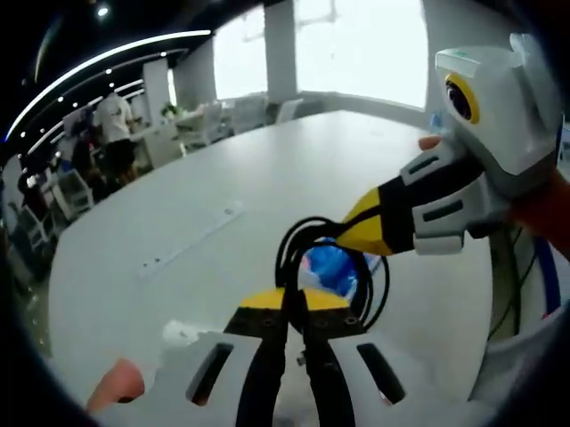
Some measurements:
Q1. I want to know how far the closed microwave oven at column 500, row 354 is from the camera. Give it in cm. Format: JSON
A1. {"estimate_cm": null}

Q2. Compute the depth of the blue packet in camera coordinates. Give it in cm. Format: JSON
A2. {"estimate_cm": 25.3}

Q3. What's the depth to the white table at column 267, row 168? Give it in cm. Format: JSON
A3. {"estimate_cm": 60.1}

